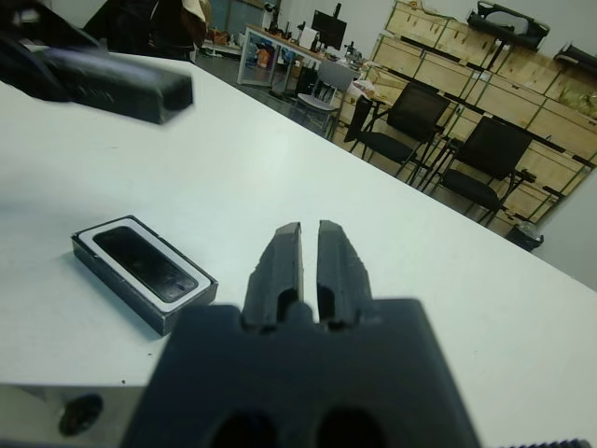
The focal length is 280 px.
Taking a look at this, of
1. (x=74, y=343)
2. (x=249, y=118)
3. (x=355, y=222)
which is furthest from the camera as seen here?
(x=249, y=118)

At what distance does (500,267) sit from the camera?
0.462 meters

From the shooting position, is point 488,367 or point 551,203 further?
point 551,203

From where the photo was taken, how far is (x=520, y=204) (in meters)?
2.265

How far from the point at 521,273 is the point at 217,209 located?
0.506 m

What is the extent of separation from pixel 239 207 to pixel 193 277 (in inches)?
5.80

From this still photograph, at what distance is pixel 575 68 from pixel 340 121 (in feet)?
5.851

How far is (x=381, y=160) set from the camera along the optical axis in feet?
8.202

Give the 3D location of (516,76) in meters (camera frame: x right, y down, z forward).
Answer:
(1.629, -1.278, 2.126)

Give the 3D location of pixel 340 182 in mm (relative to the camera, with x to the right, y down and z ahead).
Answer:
(61, -106, 512)

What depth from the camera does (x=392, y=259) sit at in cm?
37.0

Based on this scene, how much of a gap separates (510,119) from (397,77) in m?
1.055

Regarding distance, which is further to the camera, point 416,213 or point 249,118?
point 249,118

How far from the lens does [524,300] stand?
40.5 centimetres

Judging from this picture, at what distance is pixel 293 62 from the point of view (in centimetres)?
360.2

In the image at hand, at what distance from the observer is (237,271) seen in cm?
26.3

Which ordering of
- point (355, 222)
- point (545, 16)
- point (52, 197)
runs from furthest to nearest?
1. point (545, 16)
2. point (355, 222)
3. point (52, 197)

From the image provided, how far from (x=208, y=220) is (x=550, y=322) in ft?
1.566

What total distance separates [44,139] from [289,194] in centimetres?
30.5

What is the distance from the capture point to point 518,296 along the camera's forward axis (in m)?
0.406

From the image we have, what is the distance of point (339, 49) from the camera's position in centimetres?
332.1

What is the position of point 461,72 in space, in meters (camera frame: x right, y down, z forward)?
(1.297, -1.415, 2.326)

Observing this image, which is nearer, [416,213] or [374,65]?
[416,213]
